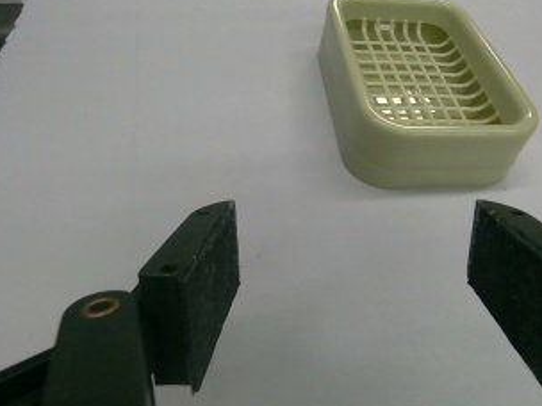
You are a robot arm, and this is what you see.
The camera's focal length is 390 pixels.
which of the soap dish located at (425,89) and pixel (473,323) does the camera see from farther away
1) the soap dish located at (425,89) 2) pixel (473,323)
1) the soap dish located at (425,89)
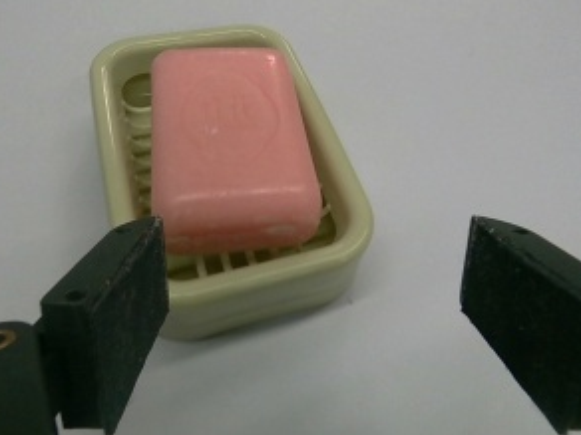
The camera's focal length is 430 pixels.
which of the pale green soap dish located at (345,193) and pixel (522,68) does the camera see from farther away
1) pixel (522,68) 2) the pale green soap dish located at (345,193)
1) pixel (522,68)
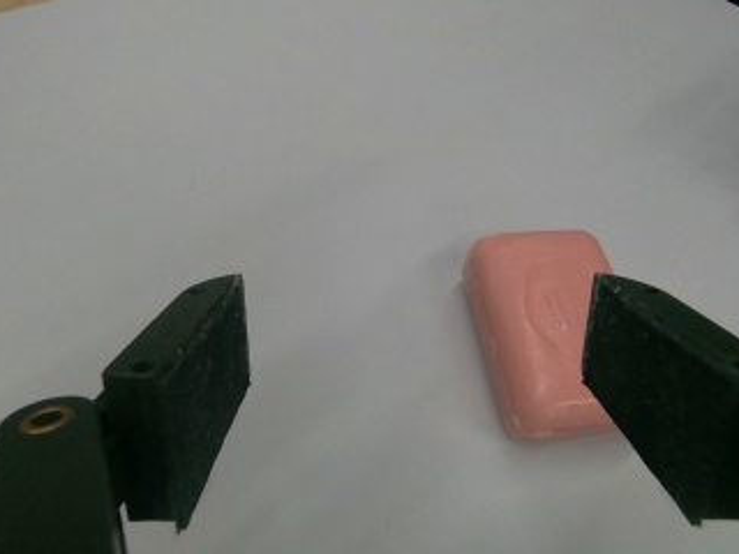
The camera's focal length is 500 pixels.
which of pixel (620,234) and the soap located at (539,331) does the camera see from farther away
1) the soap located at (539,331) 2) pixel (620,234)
2) pixel (620,234)
